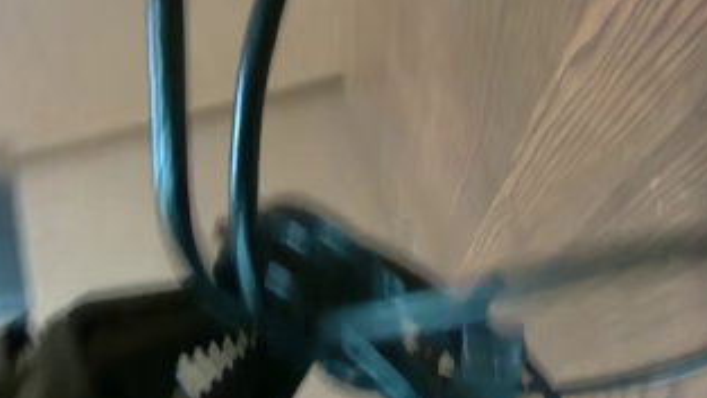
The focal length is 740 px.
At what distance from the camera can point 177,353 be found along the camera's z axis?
0.657 feet

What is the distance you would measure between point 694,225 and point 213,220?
2.823 feet

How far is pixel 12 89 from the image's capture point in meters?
0.90

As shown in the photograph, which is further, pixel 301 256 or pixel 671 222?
pixel 671 222

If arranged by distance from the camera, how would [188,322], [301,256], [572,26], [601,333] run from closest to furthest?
1. [301,256]
2. [188,322]
3. [572,26]
4. [601,333]

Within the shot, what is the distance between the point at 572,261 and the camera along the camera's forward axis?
1.466ft

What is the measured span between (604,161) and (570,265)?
10.4cm

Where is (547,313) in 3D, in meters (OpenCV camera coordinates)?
(0.139, 0.082, 0.517)

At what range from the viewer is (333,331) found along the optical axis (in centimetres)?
15.5

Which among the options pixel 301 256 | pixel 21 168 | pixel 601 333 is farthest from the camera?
pixel 21 168

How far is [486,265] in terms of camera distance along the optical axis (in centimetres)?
64.2

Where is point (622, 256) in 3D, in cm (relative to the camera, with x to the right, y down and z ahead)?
(14.1, 3.0, 38.0)

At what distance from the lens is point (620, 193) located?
36.2 cm

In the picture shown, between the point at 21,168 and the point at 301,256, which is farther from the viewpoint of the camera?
the point at 21,168

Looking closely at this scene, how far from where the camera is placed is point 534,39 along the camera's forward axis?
40.6 cm

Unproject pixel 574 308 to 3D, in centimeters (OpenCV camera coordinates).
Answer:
(14.2, 7.1, 46.6)

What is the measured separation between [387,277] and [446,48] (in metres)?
0.43

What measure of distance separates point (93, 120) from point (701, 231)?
0.89 metres

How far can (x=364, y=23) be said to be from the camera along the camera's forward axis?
83.5 cm

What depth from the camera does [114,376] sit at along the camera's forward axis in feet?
0.62

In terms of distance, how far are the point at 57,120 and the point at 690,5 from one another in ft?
2.94

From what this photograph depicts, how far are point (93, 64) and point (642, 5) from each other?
2.445 feet
